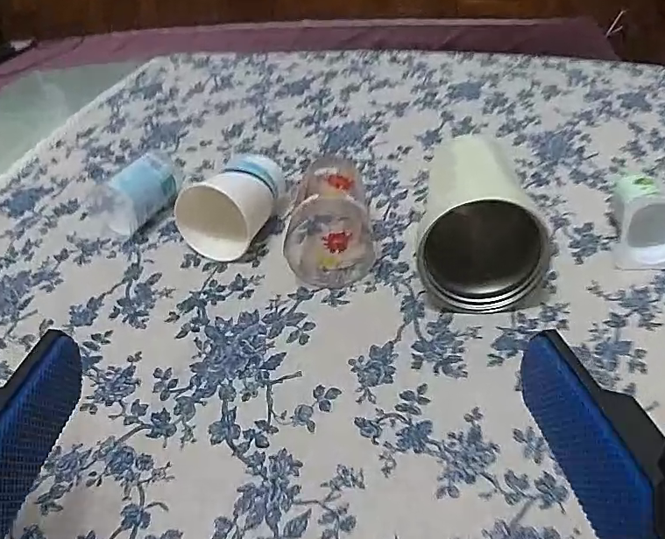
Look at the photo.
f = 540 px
Measured from the camera, pixel (569, 99) is 61 centimeters away.
Pixel (191, 496) lies at a distance from pixel (158, 535) of about 3 centimeters.
Of pixel (5, 511) and pixel (361, 466), the one in front from the camera's view is pixel (5, 511).
In this image, the depth of pixel (191, 496) is roughly 28 centimeters.
Between pixel (223, 40) and pixel (382, 534), the one lying at greater depth is pixel (223, 40).
Along the camera's viewing axis, pixel (158, 535) is 26 centimeters out.
